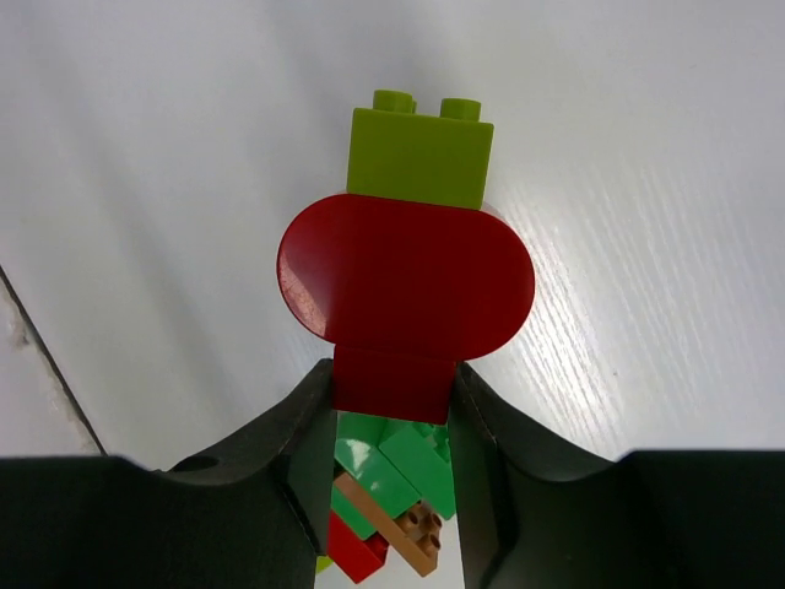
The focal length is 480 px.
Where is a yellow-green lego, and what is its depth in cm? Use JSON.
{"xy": [410, 156], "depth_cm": 10.7}
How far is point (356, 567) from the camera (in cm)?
22.9
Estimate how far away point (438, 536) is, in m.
0.235
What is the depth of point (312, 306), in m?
0.120
